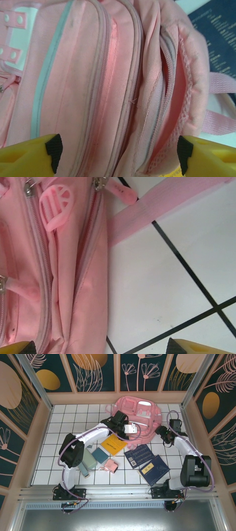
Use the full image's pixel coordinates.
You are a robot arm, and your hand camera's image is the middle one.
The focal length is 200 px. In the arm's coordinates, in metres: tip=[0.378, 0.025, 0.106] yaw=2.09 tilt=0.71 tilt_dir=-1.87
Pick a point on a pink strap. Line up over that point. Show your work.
Pink strap: at (172, 197)
Going straight down, the gripper lands at: (155, 319)
Error right in the picture ≈ 0.019 m
Error up in the picture ≈ 0.103 m
Picture right, in the arm's axes = (cos(yaw), sin(yaw)) = (cos(2.09), sin(2.09)) = (-0.496, 0.868)
Picture up, in the arm's axes = (-sin(yaw), cos(yaw)) = (-0.868, -0.496)
Move = error right × picture right + error up × picture up = 0.019 × (-0.496, 0.868) + 0.103 × (-0.868, -0.496) = (-0.099, -0.035) m
Target = tip + move = (0.378, 0.025) + (-0.099, -0.035) = (0.279, -0.010) m
Length of the move = √((-0.099)² + (-0.035)²) = 0.105 m
Lined up already (within 0.02 m)? 0.105 ≥ 0.02, so no
